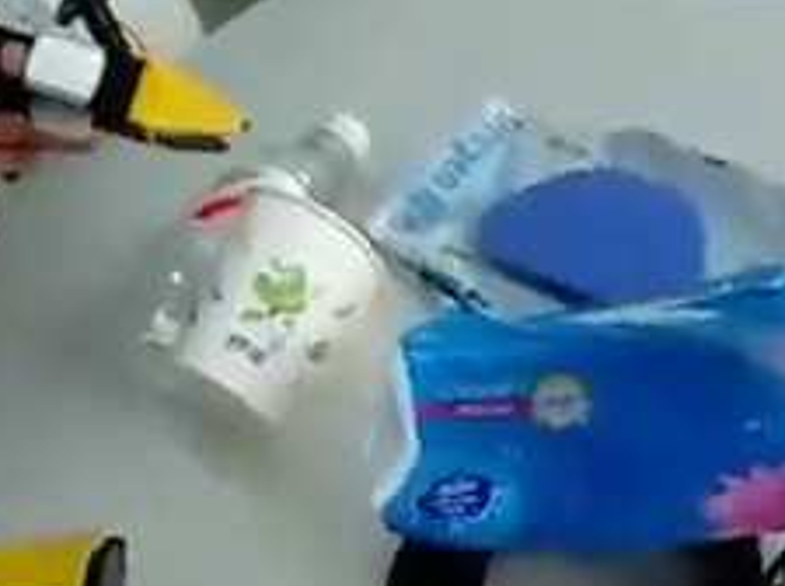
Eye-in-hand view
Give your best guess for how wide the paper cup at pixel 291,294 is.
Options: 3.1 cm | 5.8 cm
5.8 cm
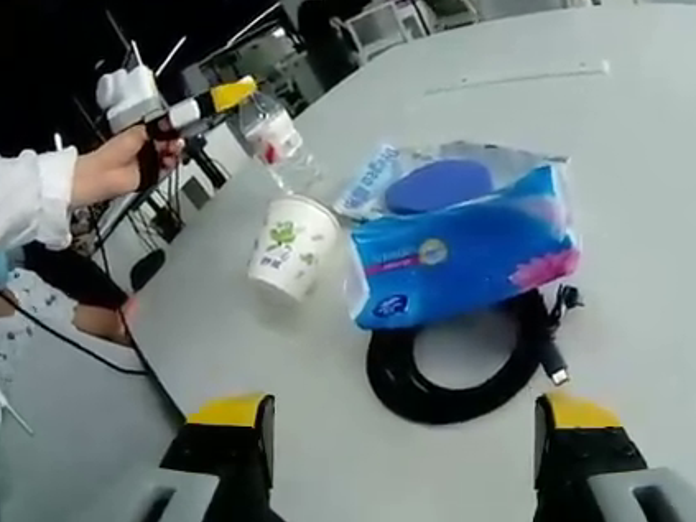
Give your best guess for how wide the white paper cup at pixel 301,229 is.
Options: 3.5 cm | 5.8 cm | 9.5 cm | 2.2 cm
5.8 cm
